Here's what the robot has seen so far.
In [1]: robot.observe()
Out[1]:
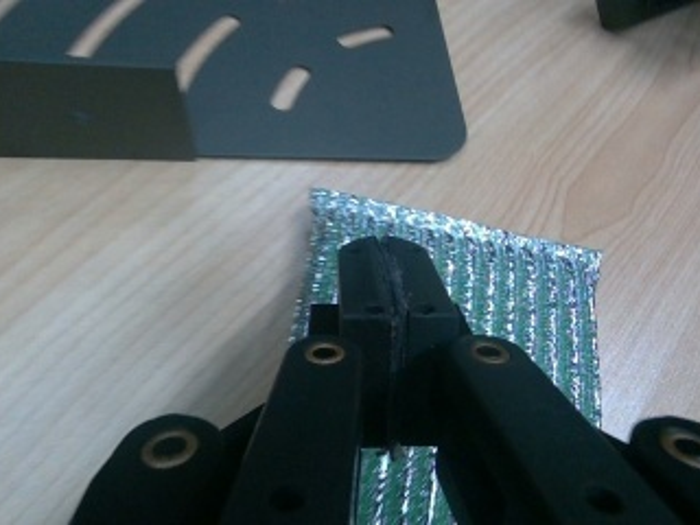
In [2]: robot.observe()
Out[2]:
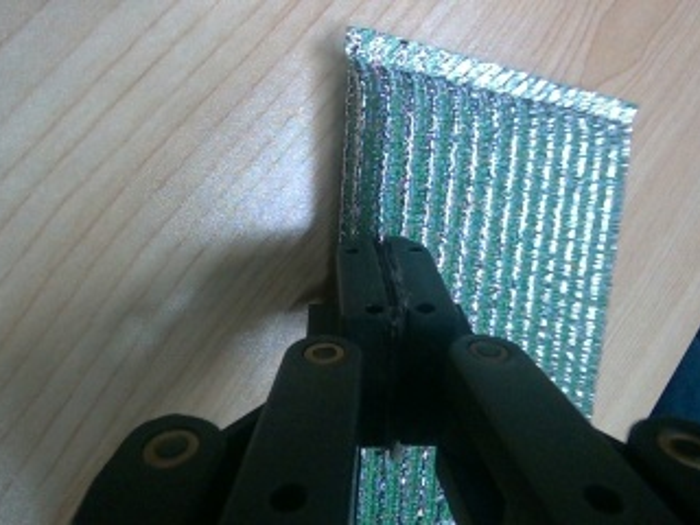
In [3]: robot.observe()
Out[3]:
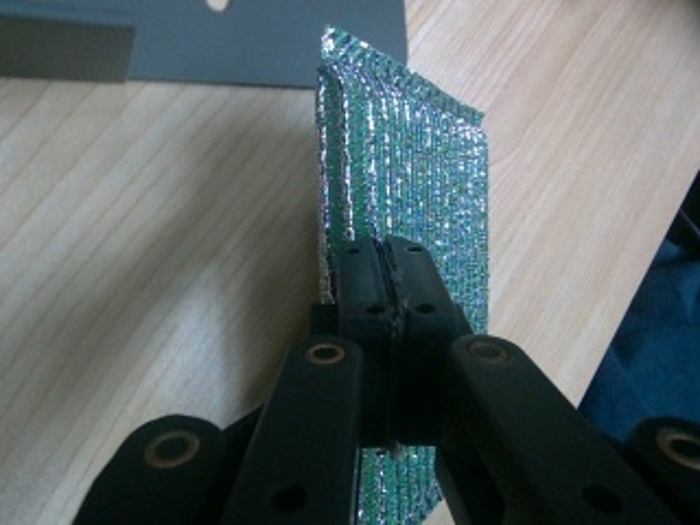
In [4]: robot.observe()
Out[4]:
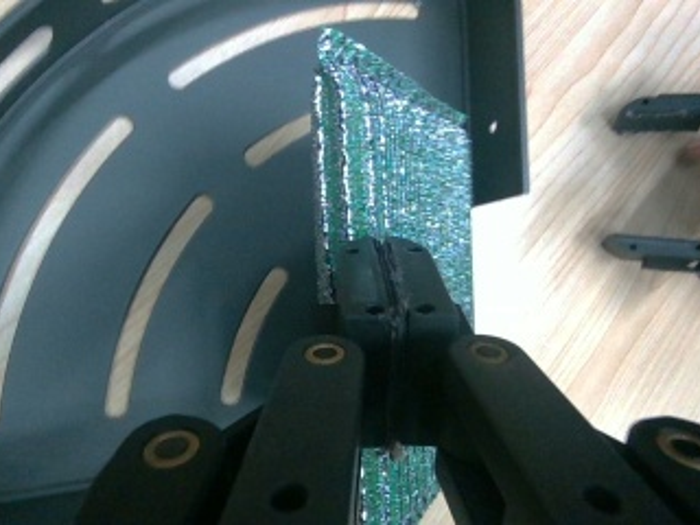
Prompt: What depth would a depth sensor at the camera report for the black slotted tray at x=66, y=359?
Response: 16 centimeters.

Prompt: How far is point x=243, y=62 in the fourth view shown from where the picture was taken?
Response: 19 centimeters.

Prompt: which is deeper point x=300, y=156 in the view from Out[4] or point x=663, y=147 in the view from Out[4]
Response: Point x=663, y=147 in the view from Out[4].

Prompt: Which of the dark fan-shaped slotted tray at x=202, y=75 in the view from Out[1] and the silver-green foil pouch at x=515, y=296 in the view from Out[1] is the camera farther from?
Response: The dark fan-shaped slotted tray.

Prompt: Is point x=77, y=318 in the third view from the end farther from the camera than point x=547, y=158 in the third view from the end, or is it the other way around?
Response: Point x=547, y=158 in the third view from the end.

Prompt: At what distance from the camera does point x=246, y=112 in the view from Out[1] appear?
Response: 18 centimeters.

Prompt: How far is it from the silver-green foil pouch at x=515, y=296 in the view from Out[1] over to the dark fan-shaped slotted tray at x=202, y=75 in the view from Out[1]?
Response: 14 centimeters.

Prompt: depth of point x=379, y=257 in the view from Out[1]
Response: 10 centimeters.

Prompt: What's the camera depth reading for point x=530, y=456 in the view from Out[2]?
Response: 5 centimeters.

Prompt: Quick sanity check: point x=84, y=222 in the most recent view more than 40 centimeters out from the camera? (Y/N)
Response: N.

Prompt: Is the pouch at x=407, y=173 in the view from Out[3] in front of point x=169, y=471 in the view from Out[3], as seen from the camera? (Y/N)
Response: N.

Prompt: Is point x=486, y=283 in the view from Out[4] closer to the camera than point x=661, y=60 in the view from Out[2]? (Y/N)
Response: N.

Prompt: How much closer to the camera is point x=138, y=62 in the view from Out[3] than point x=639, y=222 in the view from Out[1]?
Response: 4 centimeters.

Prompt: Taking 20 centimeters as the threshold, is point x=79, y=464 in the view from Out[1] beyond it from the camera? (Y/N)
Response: N.

